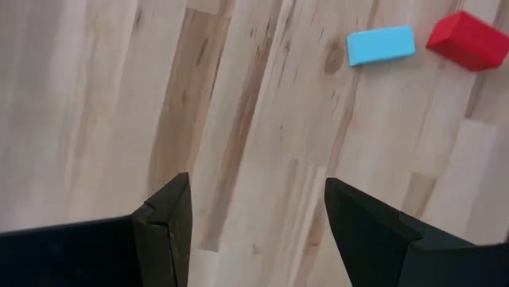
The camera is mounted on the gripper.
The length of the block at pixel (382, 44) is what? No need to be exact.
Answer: Roughly 6 centimeters.
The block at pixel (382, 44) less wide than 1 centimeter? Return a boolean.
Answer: false
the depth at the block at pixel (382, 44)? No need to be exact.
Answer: It's about 24 centimeters away.
